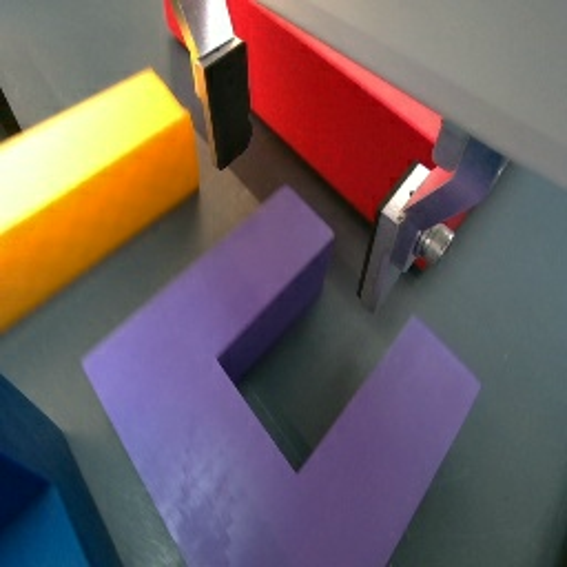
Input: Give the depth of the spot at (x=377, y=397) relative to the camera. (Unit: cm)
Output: It's roughly 12 cm from the lens.
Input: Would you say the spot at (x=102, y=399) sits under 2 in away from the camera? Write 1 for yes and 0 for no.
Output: 0
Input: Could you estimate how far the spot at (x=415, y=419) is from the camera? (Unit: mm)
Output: Roughly 115 mm from the viewpoint.
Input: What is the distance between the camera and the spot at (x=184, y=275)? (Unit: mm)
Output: That's 134 mm.
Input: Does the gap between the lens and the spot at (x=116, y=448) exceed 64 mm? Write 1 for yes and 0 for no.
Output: 1
